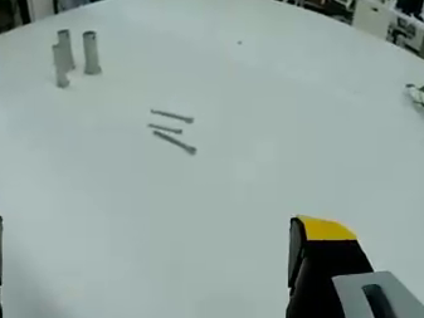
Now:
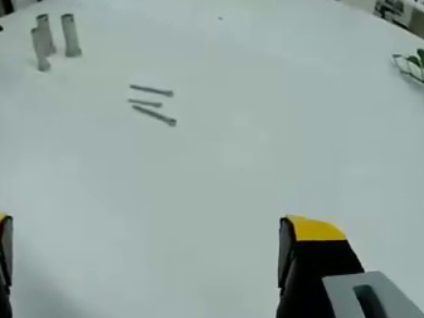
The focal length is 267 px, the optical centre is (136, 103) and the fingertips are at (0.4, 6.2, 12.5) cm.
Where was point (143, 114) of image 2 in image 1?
[163, 140]
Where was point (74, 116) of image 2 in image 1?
[93, 137]
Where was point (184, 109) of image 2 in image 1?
[204, 137]
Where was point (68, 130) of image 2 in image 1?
[87, 151]
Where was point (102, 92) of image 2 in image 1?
[120, 113]
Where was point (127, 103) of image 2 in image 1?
[147, 128]
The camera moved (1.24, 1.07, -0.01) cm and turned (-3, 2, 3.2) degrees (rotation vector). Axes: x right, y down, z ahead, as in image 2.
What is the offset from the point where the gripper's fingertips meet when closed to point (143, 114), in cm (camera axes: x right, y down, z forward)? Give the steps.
Same point in image 1: (163, 140)
Lens distortion: small
Corrected for the turn = (163, 140) rotated by (3, -2, -3.2) degrees = (155, 124)
Disparity in x = 155 − 143 = 12 px
Pixels from centre = 155 − 136 = 19 px
Depth = (focal length × move right − pixels from centre × move ahead) / disparity = (267 × 1.24 − 19 × (-0.01)) / 12 = (331.08 − (-0.19)) / 12 = 331.27 / 12 = 27.6 cm
Right of the camera = (x − centre x) × depth / focal length = (143 − 136) × 27.6 / 267 = 0.7 cm
Down from the camera = (y − centre y) × depth / focal length = (114 − 103) × 27.6 / 267 = 1.1 cm
Offset = (right, down, depth) − fingertips = (0.7, 1.1, 27.6) − (0.4, 6.2, 12.5) = (0.3, -5.1, 15.1) cm
Would closing now pinch that exact spot? no
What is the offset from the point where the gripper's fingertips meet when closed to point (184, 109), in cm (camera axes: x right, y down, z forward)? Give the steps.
Same point in image 1: (204, 137)
Lens distortion: too large to triangulate
Depth ≈ 28.9 cm
Right of the camera = (x − centre x) × depth / focal length = (184 − 136) × 28.9 / 267 = 5.2 cm
Down from the camera = (y − centre y) × depth / focal length = (109 − 103) × 28.9 / 267 = 0.6 cm
Offset = (right, down, depth) − fingertips = (5.2, 0.6, 28.9) − (0.4, 6.2, 12.5) = (4.8, -5.6, 16.4) cm
Would closing now pinch that exact spot? no
